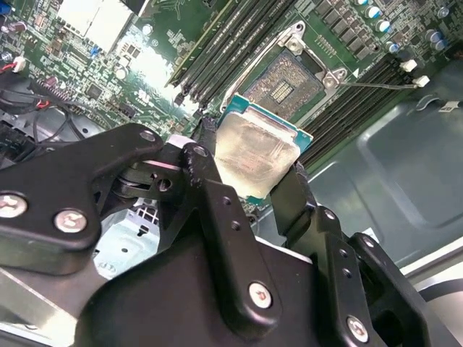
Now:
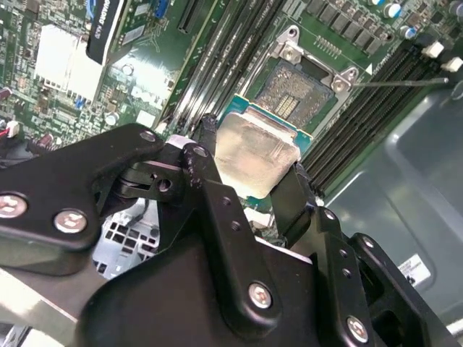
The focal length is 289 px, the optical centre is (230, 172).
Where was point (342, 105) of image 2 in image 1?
[328, 100]
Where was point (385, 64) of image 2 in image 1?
[369, 71]
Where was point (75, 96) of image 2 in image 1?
[91, 45]
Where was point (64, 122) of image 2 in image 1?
[72, 68]
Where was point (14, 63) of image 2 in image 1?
[36, 0]
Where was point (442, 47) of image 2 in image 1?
[415, 64]
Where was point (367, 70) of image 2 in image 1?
[354, 73]
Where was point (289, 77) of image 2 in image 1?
[288, 66]
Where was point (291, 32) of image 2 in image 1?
[298, 26]
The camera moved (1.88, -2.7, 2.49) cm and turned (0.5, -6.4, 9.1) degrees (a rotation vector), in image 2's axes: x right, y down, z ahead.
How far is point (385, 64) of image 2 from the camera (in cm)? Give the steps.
In image 1: (369, 71)
Lens distortion: small
With the camera's turn undone = (369, 71) rotated by (-0.5, 6.4, -9.1) degrees = (391, 43)
Parallax in y = 43 − 64 = -21 px
Pixels from centre = 43 − 172 = -129 px
Depth = (focal length × move down − pixels from centre × move ahead) ÷ parallax = (289 × (-2.7) − (-129) × 2.49) ÷ (-21) = (-780.3 − (-321.21)) ÷ (-21) = -459.09 ÷ (-21) = 21.9 cm
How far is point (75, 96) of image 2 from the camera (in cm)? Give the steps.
In image 1: (91, 45)
Lens distortion: small
With the camera's turn undone = (91, 45) rotated by (-0.5, 6.4, -9.1) degrees = (112, 74)
Parallax in x = 112 − 75 = 37 px
Pixels from centre = 112 − 230 = -118 px
Depth = (focal length × move right − pixels from centre × move ahead) ÷ parallax = (289 × 1.88 − (-118) × 2.49) ÷ 37 = (543.32 − (-293.82)) ÷ 37 = 837.14 ÷ 37 = 22.6 cm
